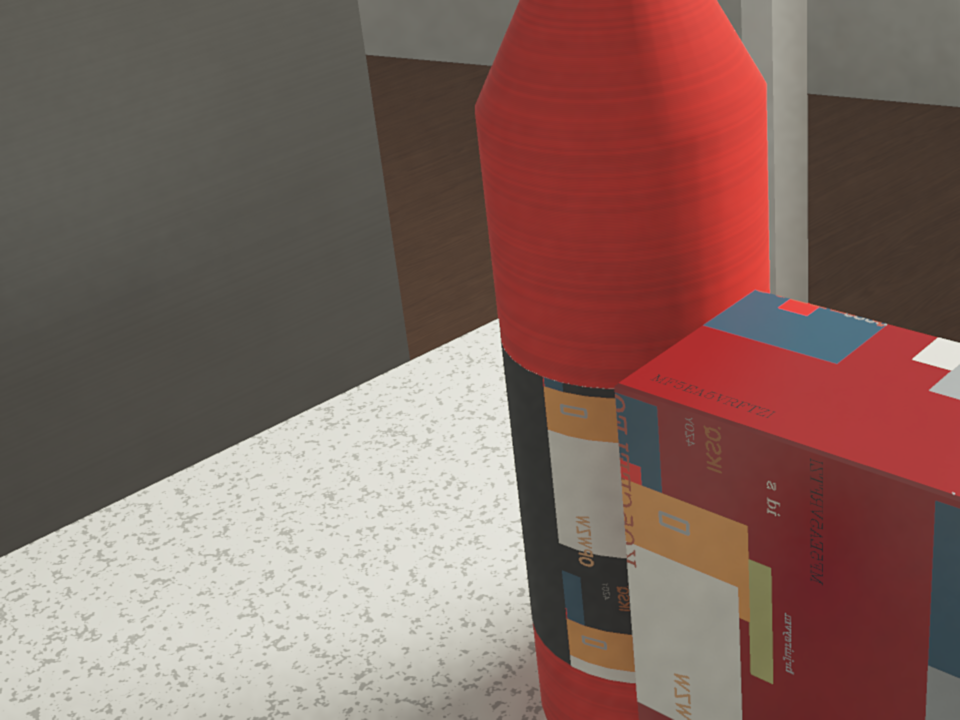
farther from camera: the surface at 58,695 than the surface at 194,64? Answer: no
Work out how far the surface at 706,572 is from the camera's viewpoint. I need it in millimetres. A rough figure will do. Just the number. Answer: 387
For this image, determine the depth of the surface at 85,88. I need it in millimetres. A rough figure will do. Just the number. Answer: 828
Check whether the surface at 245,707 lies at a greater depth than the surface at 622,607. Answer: yes
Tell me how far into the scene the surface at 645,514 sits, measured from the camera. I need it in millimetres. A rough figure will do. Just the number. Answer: 393
